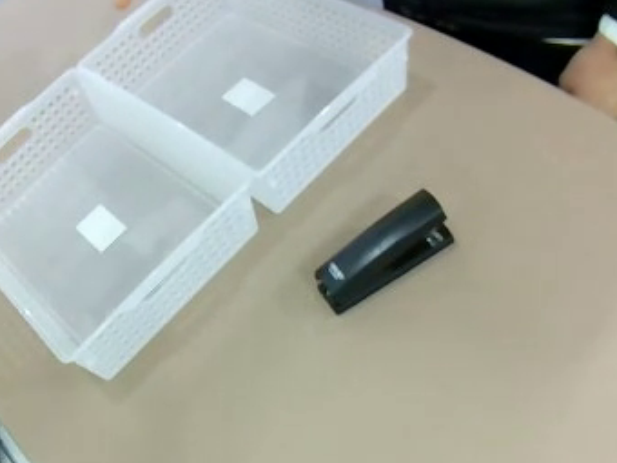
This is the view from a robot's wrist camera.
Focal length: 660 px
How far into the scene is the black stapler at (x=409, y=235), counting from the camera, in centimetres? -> 49 centimetres
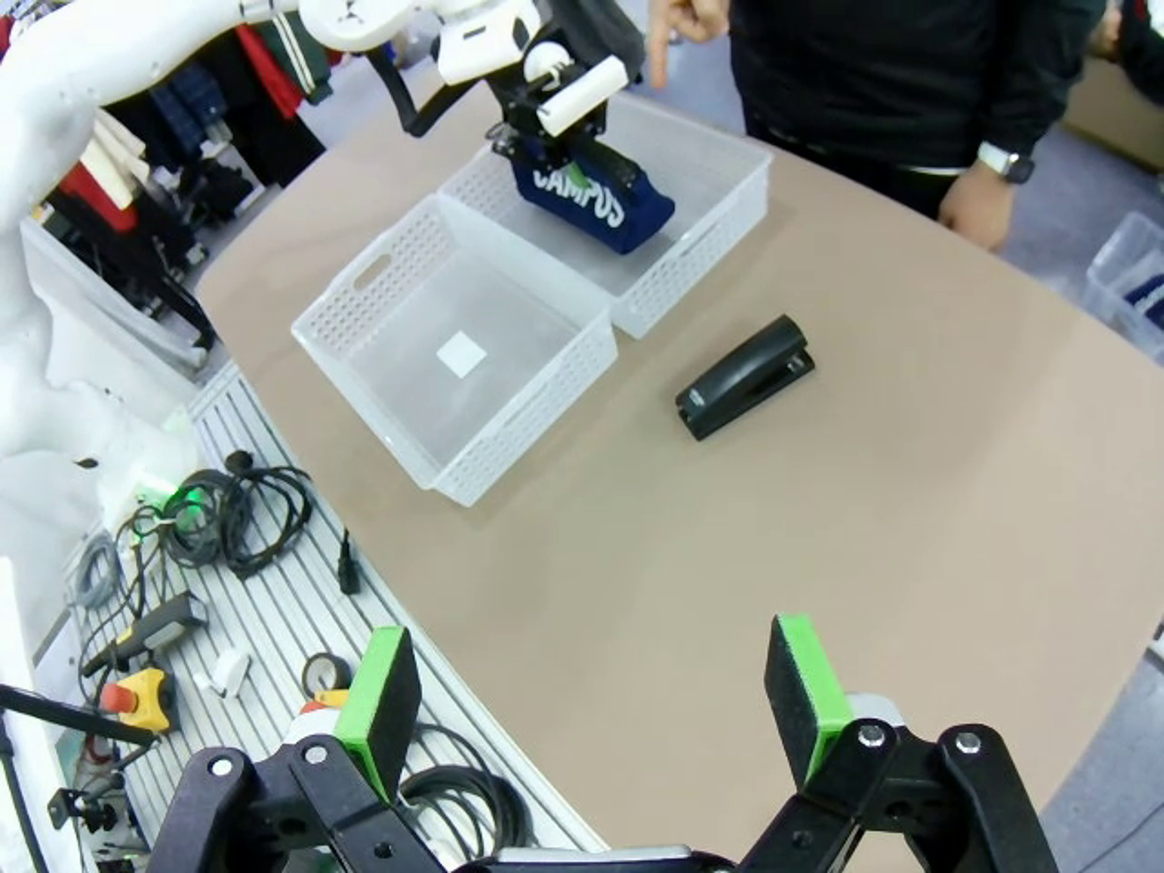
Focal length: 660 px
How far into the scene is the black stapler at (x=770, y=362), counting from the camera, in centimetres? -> 49 centimetres
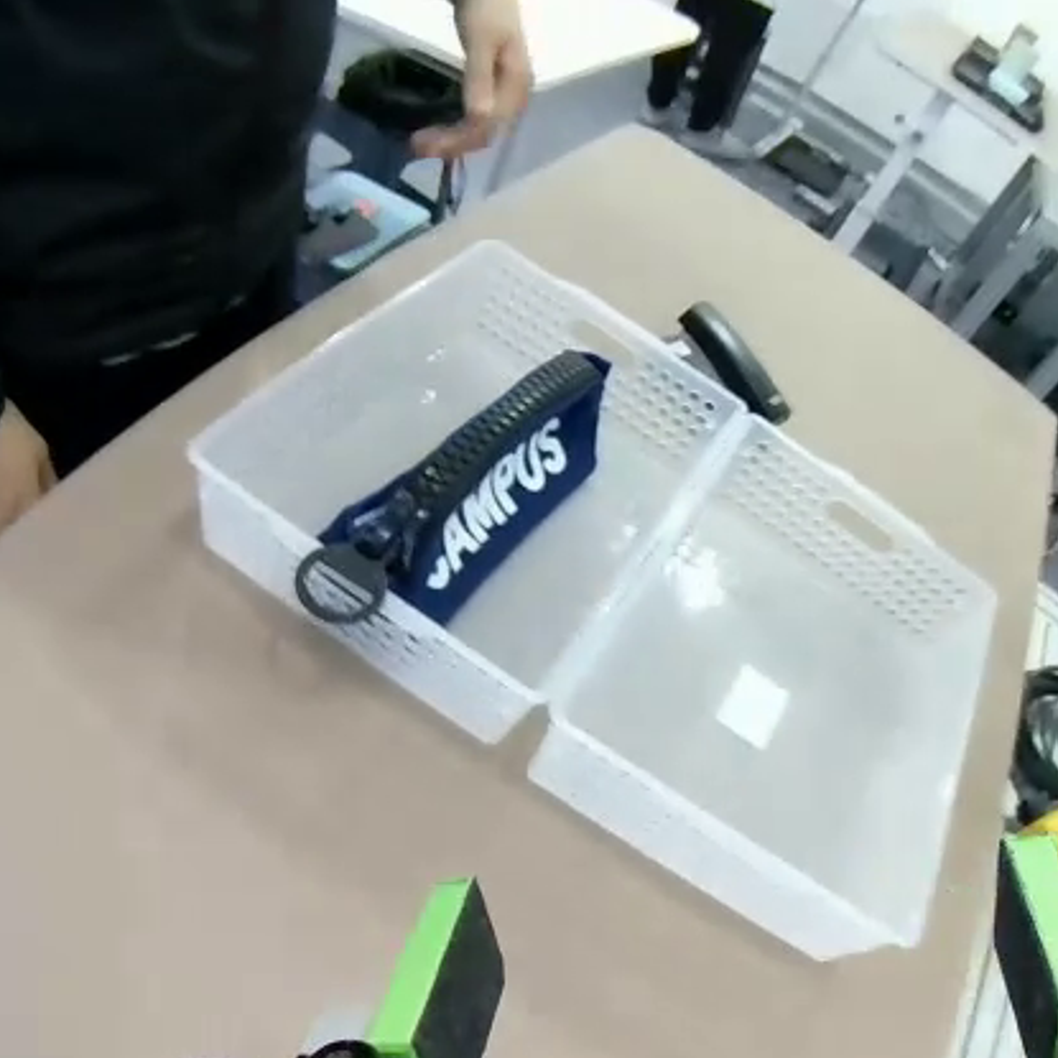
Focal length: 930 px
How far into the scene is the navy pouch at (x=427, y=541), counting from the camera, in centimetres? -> 43 centimetres
